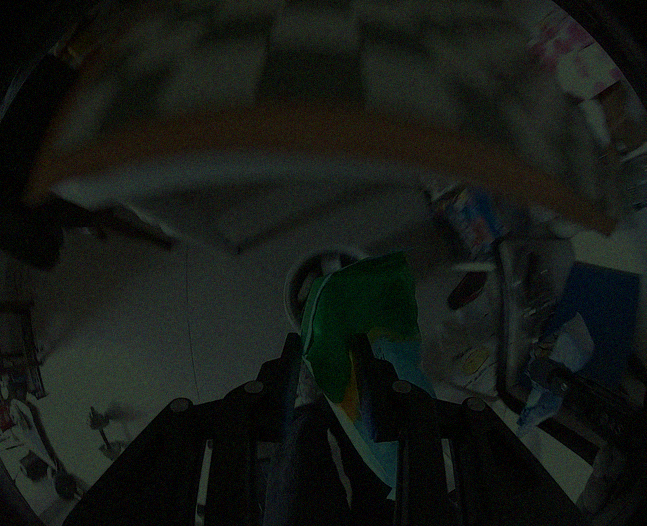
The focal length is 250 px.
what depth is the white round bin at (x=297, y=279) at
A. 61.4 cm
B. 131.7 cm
A

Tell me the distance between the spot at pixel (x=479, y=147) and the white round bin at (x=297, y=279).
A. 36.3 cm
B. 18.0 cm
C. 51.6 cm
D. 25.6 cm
C

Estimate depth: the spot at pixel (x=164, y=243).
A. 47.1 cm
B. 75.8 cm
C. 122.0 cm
B

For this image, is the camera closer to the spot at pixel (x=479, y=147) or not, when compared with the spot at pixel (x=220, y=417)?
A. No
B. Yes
A

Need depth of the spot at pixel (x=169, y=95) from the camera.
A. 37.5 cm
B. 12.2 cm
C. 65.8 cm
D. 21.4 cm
B

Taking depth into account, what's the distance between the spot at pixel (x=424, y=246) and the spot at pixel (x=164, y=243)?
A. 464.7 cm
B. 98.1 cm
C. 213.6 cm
B

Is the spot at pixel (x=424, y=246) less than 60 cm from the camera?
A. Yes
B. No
B

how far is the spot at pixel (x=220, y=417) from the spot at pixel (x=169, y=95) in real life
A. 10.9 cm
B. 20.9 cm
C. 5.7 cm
B

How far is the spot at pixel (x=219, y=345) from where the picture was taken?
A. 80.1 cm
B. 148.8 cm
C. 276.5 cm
A

